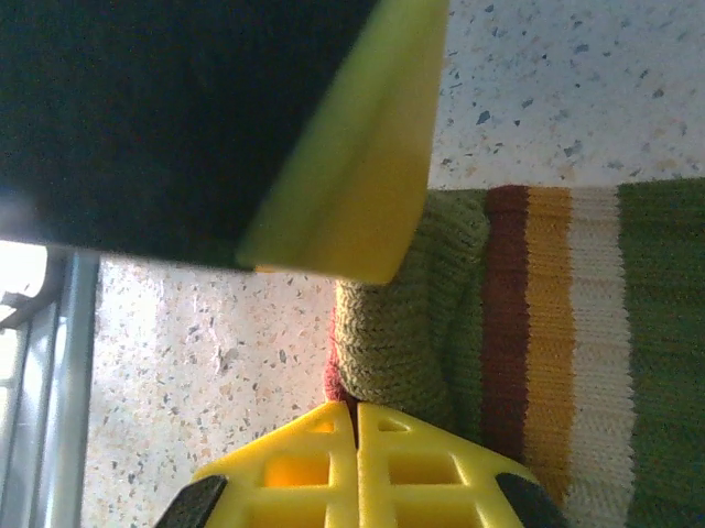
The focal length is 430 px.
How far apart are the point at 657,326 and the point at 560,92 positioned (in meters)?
0.07

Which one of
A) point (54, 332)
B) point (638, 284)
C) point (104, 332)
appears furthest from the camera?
point (54, 332)

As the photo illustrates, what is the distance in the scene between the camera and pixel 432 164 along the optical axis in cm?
12.6

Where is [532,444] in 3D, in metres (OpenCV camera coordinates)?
(0.035, 0.034, 0.083)

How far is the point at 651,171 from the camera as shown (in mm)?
94

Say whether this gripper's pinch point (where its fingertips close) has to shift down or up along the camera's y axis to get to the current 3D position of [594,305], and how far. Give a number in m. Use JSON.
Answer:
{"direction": "up", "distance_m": 0.027}

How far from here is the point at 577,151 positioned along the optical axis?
0.10 m

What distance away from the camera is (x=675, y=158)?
9.2 cm

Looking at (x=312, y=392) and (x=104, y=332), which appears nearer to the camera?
(x=312, y=392)

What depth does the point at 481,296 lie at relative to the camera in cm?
9.4

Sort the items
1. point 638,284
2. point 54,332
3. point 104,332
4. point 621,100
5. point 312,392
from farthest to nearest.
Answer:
point 54,332
point 104,332
point 312,392
point 621,100
point 638,284

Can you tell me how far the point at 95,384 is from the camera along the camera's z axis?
18.8cm

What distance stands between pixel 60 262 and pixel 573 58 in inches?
10.28

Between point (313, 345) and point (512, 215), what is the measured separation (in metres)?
0.07

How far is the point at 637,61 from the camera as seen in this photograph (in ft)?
0.34

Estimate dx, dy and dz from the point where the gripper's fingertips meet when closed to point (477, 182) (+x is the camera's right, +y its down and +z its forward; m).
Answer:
(0.032, -0.058, 0.023)

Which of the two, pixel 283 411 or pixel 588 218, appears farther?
pixel 283 411

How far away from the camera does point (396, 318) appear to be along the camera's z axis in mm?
84

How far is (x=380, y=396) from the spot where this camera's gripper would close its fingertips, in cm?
1.4

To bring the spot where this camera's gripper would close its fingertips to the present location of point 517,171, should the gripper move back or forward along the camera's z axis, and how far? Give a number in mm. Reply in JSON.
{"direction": "forward", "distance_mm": 18}

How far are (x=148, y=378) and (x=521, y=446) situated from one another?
0.14 metres

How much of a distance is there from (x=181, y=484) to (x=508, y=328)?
120 millimetres

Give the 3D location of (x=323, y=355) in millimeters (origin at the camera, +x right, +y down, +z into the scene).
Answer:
(-9, 26, 127)

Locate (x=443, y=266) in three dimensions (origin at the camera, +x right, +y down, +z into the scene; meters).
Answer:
(0.019, 0.000, 0.094)

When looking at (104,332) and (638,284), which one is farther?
(104,332)

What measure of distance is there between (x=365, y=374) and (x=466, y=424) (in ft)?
0.08

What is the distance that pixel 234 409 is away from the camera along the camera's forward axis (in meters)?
0.14
